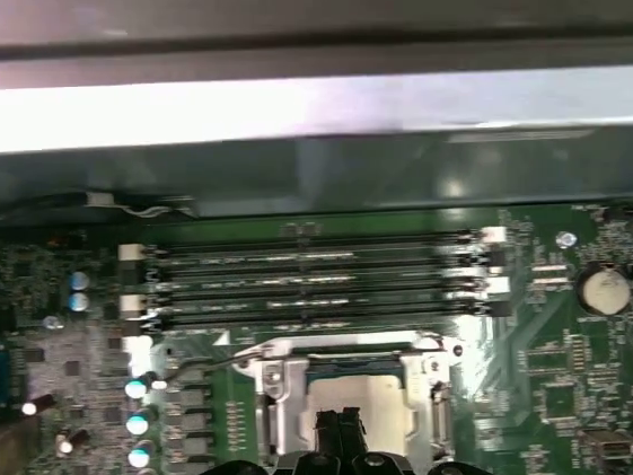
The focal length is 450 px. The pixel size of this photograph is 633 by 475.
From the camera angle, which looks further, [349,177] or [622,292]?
[622,292]

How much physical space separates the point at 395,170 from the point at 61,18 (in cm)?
9.4

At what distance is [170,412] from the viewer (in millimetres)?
189

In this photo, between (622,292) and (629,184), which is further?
(622,292)

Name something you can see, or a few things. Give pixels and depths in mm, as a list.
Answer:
- cpu [386,413]: 186 mm

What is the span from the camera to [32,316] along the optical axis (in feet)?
0.63

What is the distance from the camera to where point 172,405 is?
18.9cm

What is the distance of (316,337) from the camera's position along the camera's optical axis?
193 millimetres

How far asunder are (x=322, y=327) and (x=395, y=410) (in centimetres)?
4.6

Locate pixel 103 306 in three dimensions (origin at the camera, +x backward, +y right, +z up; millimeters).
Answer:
(-192, -93, -30)

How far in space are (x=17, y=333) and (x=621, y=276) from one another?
265mm

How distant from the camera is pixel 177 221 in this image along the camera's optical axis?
19.5 centimetres

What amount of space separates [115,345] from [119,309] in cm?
1.6

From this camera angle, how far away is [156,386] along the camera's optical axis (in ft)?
0.62

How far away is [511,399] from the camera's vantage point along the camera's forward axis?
19.6cm

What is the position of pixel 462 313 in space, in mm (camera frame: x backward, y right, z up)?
(-196, 64, -33)

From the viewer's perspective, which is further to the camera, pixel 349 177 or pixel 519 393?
pixel 519 393

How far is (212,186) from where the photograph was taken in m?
0.15
